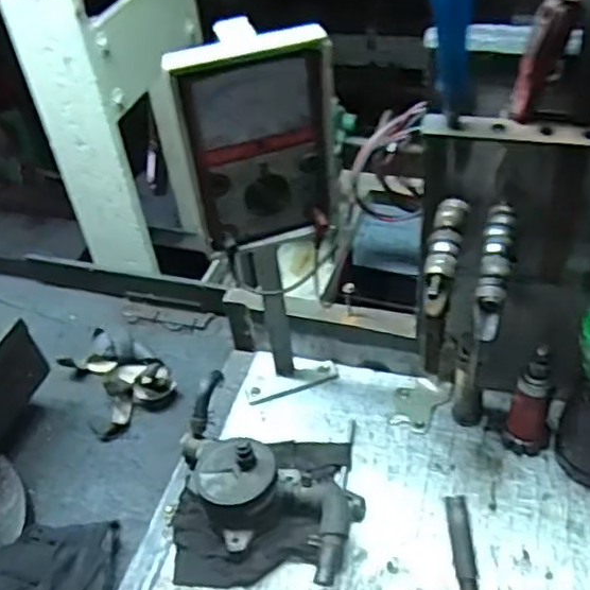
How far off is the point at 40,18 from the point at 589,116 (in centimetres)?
67.4

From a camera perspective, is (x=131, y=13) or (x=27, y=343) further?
(x=131, y=13)

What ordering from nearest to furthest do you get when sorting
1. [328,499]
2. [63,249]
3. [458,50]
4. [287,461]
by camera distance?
[458,50]
[328,499]
[287,461]
[63,249]

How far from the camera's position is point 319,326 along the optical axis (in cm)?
78.1

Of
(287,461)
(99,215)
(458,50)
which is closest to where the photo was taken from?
(458,50)

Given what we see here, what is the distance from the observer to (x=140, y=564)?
66.7 cm

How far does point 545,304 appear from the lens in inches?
25.70

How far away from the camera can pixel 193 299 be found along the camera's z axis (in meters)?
0.952

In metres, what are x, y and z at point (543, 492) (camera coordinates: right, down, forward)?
(0.242, 0.193, 0.668)

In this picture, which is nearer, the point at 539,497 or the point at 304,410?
the point at 539,497

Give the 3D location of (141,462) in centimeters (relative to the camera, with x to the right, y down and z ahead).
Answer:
(-17.6, 19.2, 79.3)

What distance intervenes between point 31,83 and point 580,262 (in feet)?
2.449

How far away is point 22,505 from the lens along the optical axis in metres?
0.725

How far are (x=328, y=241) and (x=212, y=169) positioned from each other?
21.52 inches

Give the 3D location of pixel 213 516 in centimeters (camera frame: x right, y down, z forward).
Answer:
(-7.8, 21.4, 66.6)

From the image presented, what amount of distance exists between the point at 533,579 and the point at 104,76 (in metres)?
0.777

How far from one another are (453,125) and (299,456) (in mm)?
377

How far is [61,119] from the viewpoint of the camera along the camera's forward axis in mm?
962

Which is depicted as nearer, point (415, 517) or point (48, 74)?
point (415, 517)

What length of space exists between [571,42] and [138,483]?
2.011ft

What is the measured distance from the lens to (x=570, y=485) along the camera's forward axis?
67.2 centimetres

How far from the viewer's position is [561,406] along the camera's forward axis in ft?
2.205

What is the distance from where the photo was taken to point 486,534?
2.115 feet
